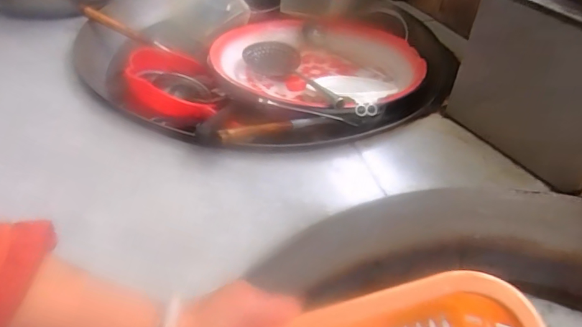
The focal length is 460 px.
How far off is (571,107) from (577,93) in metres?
0.022

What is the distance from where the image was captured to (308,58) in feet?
3.532

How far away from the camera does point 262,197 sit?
25.42 inches

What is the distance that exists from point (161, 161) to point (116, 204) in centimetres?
9.6

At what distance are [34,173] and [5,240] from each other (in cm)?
43.5

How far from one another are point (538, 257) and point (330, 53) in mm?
664

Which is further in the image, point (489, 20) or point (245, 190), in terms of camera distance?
point (489, 20)

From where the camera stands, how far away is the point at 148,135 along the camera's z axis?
739 mm

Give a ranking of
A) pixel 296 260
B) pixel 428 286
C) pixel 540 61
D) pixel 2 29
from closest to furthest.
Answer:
pixel 428 286 < pixel 296 260 < pixel 540 61 < pixel 2 29

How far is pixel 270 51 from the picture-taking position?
1.049m

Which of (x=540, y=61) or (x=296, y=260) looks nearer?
(x=296, y=260)

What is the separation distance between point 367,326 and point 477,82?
52.6 centimetres

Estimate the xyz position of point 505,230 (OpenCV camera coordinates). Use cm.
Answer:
(30.8, 9.6, 66.4)

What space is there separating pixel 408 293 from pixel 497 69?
0.534 metres

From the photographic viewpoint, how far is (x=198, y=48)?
1.099 m

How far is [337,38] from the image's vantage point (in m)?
1.147

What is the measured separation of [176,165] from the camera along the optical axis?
0.684 m

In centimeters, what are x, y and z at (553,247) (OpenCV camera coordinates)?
(37.3, 11.9, 65.8)

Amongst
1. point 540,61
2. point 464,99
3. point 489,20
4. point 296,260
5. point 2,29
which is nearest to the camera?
point 296,260

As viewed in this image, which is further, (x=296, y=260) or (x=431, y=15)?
(x=431, y=15)

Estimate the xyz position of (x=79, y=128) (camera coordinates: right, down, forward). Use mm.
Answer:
(-337, -55, 736)

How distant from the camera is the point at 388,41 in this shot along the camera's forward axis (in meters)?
1.117

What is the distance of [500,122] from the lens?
2.449 ft
